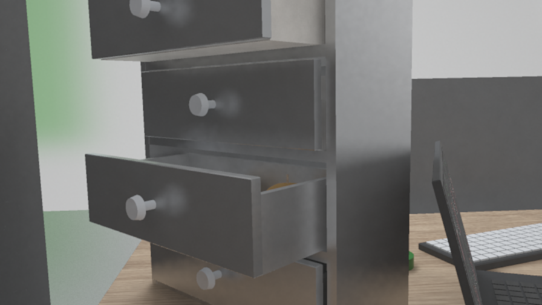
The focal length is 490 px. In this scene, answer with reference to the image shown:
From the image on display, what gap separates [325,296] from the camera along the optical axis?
1.760ft

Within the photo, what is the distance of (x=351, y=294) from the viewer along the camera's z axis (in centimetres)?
53.8

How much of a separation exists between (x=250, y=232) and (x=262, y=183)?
21.8cm

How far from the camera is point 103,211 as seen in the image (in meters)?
0.630

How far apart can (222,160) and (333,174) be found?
0.249m

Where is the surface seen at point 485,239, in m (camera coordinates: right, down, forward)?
(0.391, 0.159, 0.888)

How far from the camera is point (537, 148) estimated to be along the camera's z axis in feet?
4.326

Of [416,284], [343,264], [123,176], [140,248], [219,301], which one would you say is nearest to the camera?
[343,264]

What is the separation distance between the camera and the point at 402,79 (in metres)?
0.588

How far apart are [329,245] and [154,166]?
0.210 metres

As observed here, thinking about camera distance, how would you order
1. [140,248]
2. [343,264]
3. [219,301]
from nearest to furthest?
[343,264]
[219,301]
[140,248]

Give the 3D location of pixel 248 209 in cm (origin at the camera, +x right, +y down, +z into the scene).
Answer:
(-2.0, 5.2, 44.2)

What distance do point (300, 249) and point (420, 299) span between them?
27.6 cm

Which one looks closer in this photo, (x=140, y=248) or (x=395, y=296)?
(x=395, y=296)

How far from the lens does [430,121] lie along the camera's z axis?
129.2cm

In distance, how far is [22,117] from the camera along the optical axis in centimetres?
101.0

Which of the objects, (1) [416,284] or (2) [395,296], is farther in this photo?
(1) [416,284]

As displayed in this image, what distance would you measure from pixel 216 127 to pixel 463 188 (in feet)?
3.075

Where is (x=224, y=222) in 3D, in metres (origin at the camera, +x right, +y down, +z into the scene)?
(-0.045, 0.067, 0.468)

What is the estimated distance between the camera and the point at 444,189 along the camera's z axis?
0.439 metres

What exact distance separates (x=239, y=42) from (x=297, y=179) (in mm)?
215

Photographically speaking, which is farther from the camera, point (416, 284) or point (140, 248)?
point (140, 248)

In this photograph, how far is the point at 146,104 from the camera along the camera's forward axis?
702 mm
